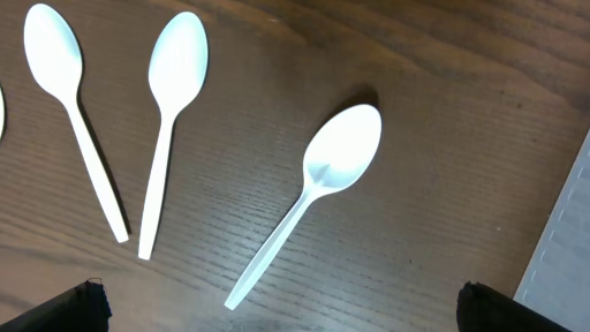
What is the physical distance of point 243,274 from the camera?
0.848 feet

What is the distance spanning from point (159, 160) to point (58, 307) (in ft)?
0.595

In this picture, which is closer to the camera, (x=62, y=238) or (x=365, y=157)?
(x=365, y=157)

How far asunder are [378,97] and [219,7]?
11.4cm

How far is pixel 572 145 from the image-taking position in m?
0.233

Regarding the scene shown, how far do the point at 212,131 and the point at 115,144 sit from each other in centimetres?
6.9

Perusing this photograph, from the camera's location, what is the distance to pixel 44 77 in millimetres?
244

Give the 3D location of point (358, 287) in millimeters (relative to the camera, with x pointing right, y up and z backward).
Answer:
(43, -83, -255)

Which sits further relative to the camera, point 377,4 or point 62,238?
point 62,238

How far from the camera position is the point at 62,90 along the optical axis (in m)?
0.245

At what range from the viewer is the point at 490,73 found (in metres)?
0.230

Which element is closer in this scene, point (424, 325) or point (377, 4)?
point (377, 4)

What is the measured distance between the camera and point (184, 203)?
0.254 m

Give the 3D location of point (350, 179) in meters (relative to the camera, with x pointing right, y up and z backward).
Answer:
(0.034, -0.008, -0.234)

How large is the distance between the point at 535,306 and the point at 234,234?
0.666 feet

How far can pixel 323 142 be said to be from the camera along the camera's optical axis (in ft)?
0.764

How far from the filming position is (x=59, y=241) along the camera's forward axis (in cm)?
26.4

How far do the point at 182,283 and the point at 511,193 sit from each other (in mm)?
227

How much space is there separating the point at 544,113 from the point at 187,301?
0.868 ft

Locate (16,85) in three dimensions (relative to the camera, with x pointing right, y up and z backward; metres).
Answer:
(-0.193, 0.056, -0.249)

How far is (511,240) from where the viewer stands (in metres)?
0.243
